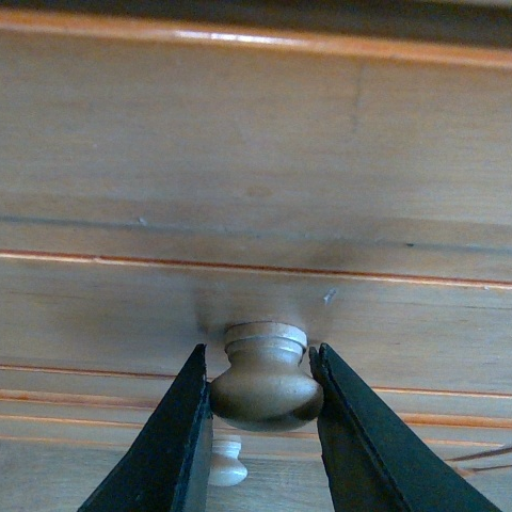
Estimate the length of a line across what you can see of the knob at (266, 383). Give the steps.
Real span: about 2.1 cm
Edges: (266, 322), (266, 430)
Apparent span = 430 - 322 = 108 px
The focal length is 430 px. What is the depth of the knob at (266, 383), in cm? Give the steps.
Depth = focal length * real span / apparent span = 430 * 2.1 / 108 = 8.4 cm
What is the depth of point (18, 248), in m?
0.064
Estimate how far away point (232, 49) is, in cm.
3.8
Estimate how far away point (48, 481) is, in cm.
36.6
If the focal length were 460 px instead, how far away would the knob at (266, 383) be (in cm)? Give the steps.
Depth = focal length * real span / apparent span = 460 * 2.1 / 108 = 8.9 cm
